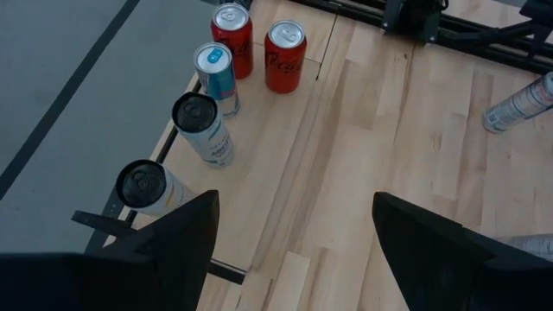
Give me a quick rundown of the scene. The wrist view looks down on a light wood tabletop with a gray floor beyond its edge. Several drink cans stand in a line along the left side, some red and some white or silver, and more light-colored cans are at the right edge. Two black gripper fingers come in from the bottom, and some black hardware sits at the top.
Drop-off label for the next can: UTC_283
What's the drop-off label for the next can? UTC_283
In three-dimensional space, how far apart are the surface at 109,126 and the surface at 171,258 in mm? Approx. 1595 mm.
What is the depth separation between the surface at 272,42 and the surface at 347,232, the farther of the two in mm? Approx. 72 mm.
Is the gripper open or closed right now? Open
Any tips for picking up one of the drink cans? Grip the sides gently, keep upright
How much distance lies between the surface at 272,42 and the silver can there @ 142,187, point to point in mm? Approx. 273 mm.
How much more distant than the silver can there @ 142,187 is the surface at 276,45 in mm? Approx. 118 mm.
